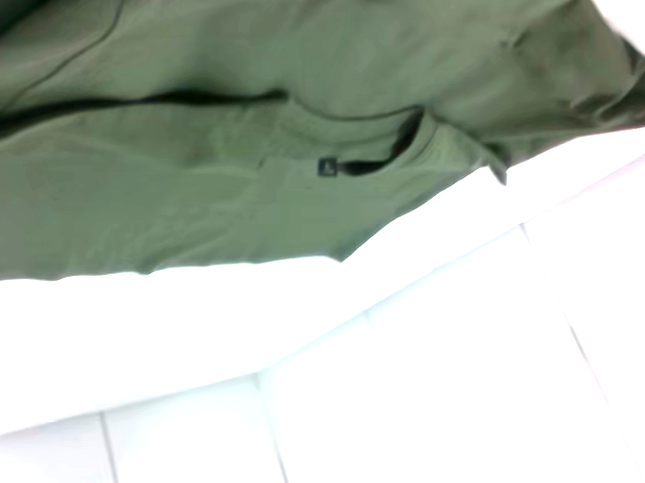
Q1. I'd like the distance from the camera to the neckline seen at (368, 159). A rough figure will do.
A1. 54 cm

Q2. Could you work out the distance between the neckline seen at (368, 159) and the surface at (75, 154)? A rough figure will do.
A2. 24 cm

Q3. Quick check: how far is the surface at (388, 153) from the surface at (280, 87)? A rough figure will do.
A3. 16 cm

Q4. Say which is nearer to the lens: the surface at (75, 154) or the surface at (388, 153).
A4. The surface at (75, 154)

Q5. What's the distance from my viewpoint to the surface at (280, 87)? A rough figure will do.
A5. 40 cm

